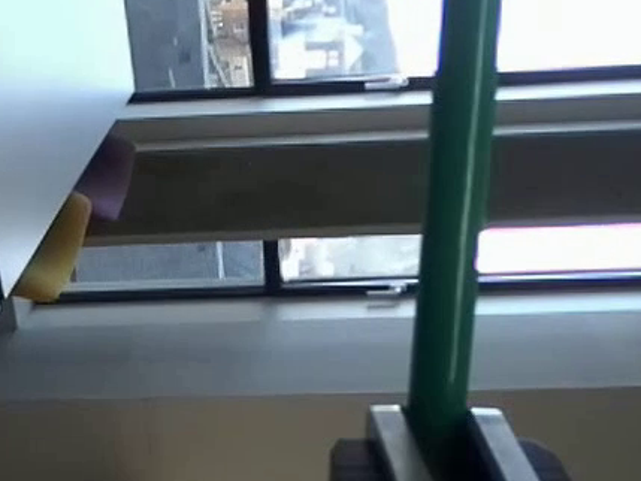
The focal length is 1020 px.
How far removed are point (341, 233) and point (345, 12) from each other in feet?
2.583

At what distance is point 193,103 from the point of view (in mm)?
3694

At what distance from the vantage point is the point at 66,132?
8.013 feet

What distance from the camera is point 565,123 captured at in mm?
3495

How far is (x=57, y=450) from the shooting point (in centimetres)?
340.6

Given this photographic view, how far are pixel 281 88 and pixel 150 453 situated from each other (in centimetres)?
138.7

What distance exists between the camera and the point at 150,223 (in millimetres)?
3500

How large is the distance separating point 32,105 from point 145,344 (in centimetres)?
165.4

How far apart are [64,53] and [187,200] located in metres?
1.086

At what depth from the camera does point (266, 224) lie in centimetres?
349.1

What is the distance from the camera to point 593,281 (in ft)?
13.039

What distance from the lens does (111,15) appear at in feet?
9.732

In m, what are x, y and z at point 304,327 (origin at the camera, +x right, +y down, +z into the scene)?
(-0.065, 0.325, 3.755)

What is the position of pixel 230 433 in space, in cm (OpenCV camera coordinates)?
(-30.3, 65.0, 336.5)

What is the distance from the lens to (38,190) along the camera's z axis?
2.161 m

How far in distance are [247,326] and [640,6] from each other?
1731 millimetres

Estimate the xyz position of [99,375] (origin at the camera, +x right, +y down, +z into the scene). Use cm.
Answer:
(-77.4, 47.2, 348.6)

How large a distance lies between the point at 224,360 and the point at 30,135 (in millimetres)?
1572
